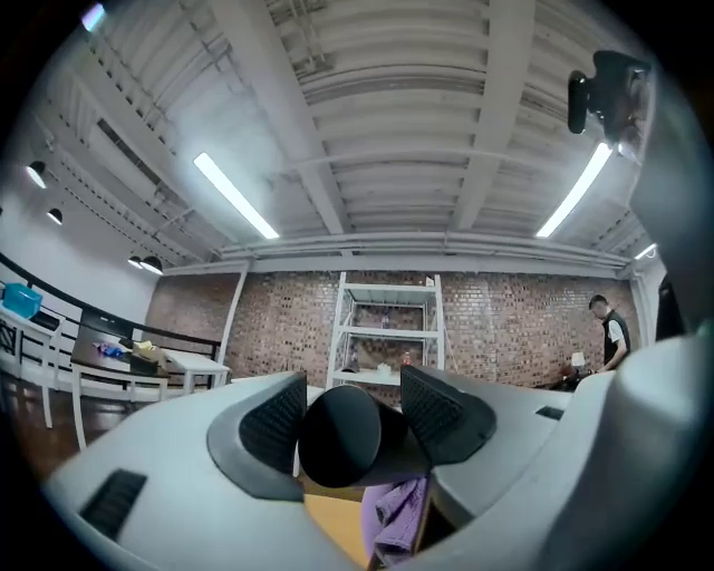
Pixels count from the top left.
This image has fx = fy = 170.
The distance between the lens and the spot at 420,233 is 1.82 metres.
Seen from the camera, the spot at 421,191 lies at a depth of 1.75 metres.
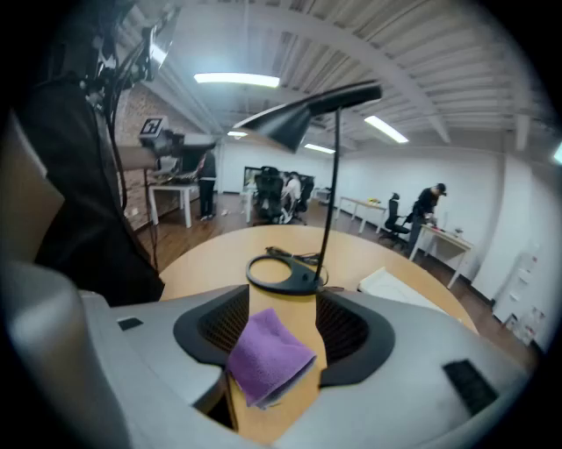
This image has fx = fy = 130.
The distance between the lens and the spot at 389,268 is 0.44 metres.
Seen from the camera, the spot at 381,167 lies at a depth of 3.23 metres.
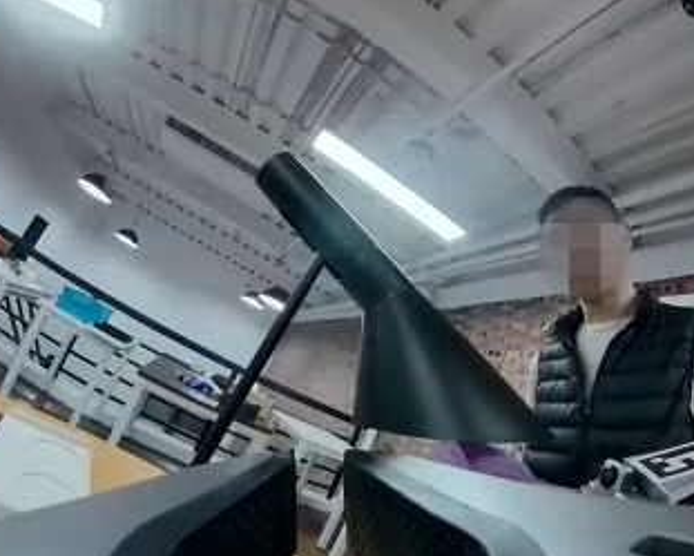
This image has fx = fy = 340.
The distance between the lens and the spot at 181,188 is 4.04 metres.
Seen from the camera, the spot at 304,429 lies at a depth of 2.37 metres.
